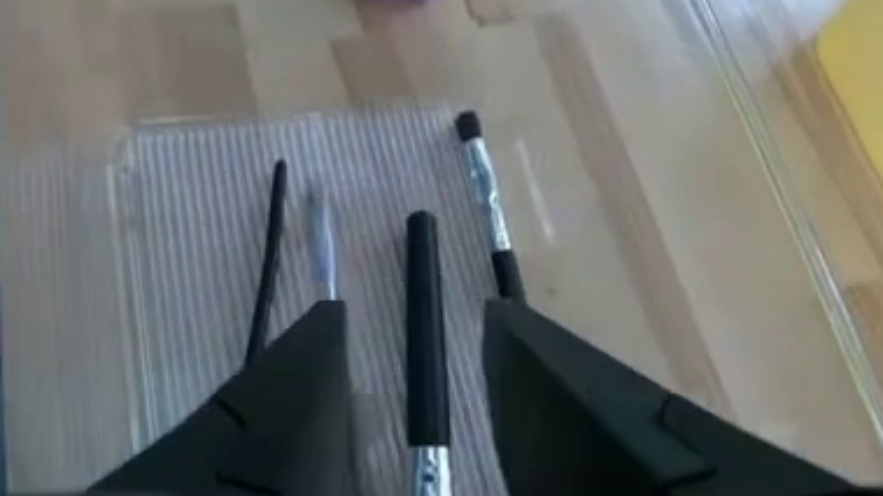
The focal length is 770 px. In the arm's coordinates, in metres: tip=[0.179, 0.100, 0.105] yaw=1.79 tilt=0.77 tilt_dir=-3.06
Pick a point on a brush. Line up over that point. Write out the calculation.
Brush: pixel (422, 406)
Going straight down, the gripper lands at: (345, 440)
Error right in the image ~ 0.021 m
Error up in the image ~ 0.009 m
Image right, in the arm's axes = (cos(yaw), sin(yaw)) = (cos(1.79), sin(1.79)) = (-0.217, 0.976)
Image up, in the arm's axes = (-sin(yaw), cos(yaw)) = (-0.976, -0.217)
Move = error right * image right + error up * image up = 0.021 * (-0.217, 0.976) + 0.009 * (-0.976, -0.217) = (-0.013, 0.019) m
Goal = tip + move = (0.179, 0.100) + (-0.013, 0.019) = (0.166, 0.119) m
Distance to move = sqrt((-0.013)**2 + 0.019**2) = 0.023 m
Lined up to begin with (within 0.02 m)? 0.023 >= 0.02, so no
